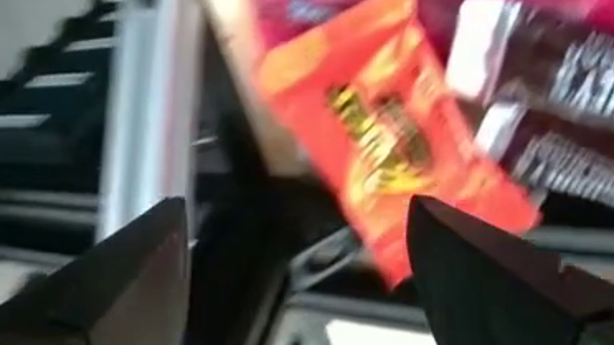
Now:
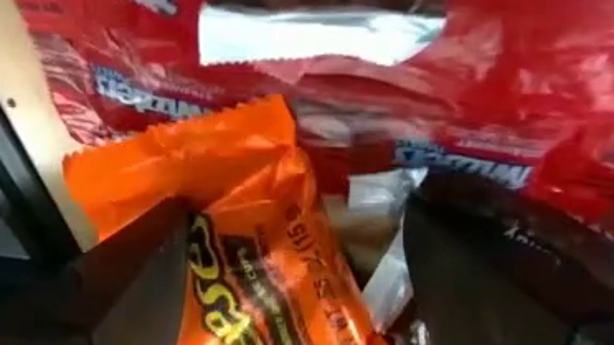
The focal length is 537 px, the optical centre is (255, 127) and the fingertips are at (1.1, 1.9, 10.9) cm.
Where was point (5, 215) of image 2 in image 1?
[220, 141]
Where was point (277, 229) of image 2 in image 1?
[408, 84]
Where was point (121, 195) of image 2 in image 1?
[296, 80]
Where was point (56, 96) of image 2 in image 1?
[264, 25]
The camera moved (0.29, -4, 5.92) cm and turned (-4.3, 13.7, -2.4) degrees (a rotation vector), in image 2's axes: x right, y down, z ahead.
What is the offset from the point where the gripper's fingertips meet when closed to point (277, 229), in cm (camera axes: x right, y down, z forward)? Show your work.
Same point in image 1: (408, 84)
Lens distortion: small
With the camera's turn undone = (408, 84) rotated by (4.3, -13.7, 2.4) degrees = (279, 49)
Parallax in y = 49 - 229 = -180 px
Pixels from centre = 49 - 127 = -78 px
Depth = (focal length * move down - pixels from centre * move ahead) / parallax = (537 * (-4) - (-78) * 5.92) / (-180) = (-2148 - (-461.76)) / (-180) = -1686.24 / (-180) = 9.4 cm
Right of the camera = (x - centre x) * depth / focal length = (277 - 255) * 9.4 / 537 = 0.4 cm
Down from the camera = (y - centre y) * depth / focal length = (229 - 127) * 9.4 / 537 = 1.8 cm
From the fingertips = (right, down, depth) - fingertips = (0.4, 1.8, 9.4) - (1.1, 1.9, 10.9) = (-0.7, -0.1, -1.5) cm
Between the fingers? yes
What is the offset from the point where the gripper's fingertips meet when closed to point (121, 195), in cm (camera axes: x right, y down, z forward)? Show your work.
Same point in image 1: (296, 80)
Lens distortion: small
With the camera's turn undone = (296, 80) rotated by (4.3, -13.7, 2.4) degrees = (169, 37)
Parallax in y = 37 - 195 = -158 px
Pixels from centre = 37 - 127 = -90 px
Depth = (focal length * move down - pixels from centre * move ahead) / parallax = (537 * (-4) - (-90) * 5.92) / (-158) = (-2148 - (-532.8)) / (-158) = -1615.2 / (-158) = 10.2 cm
Right of the camera = (x - centre x) * depth / focal length = (121 - 255) * 10.2 / 537 = -2.5 cm
Down from the camera = (y - centre y) * depth / focal length = (195 - 127) * 10.2 / 537 = 1.3 cm
From the fingertips = (right, down, depth) - fingertips = (-2.5, 1.3, 10.2) - (1.1, 1.9, 10.9) = (-3.6, -0.6, -0.7) cm
Between the fingers? maybe
